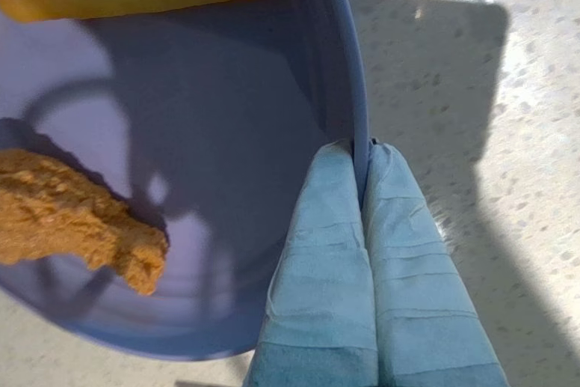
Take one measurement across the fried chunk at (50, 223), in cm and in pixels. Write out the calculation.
True span ≈ 3.6 cm
Endpoints: (43, 258), (63, 163)
Apparent span = √((63 - 43)² + (258 - 163)²) = 97 px
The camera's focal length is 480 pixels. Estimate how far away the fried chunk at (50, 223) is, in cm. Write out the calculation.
Distance from the camera = focal length × true span / apparent span = 480 × 3.6 / 97 = 17.8 cm
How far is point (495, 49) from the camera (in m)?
0.15
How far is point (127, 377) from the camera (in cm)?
24.3
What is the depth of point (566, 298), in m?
0.19
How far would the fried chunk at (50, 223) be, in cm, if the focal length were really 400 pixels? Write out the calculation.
Distance from the camera = focal length × true span / apparent span = 400 × 3.6 / 97 = 14.8 cm
